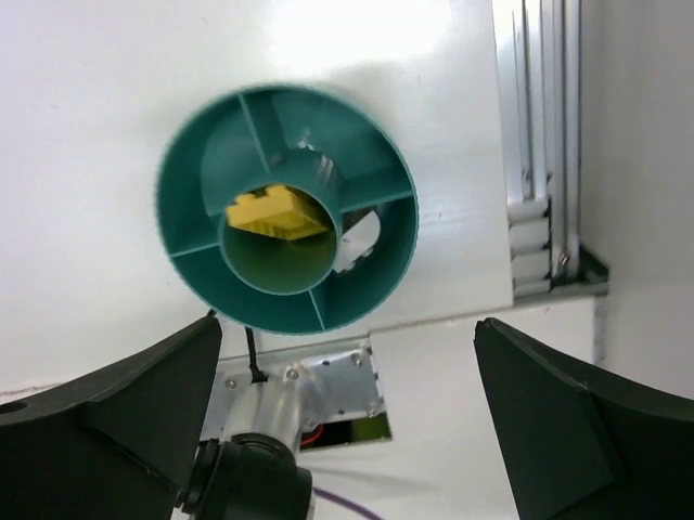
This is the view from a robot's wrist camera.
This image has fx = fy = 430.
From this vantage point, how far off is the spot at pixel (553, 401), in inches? 3.6 inches
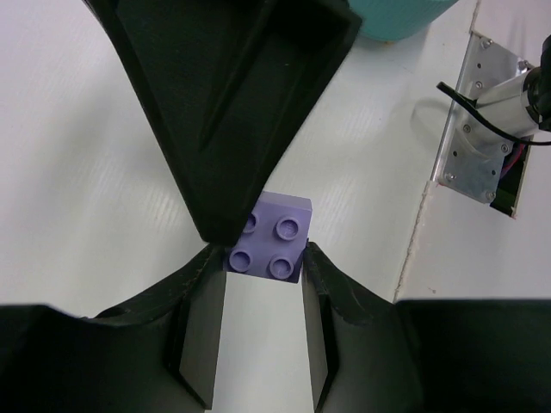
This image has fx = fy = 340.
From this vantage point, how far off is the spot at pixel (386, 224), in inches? 14.9 inches
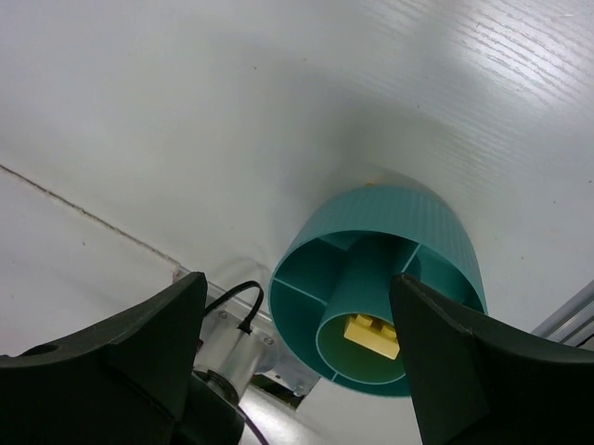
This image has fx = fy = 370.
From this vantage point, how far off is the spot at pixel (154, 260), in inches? 16.5 inches
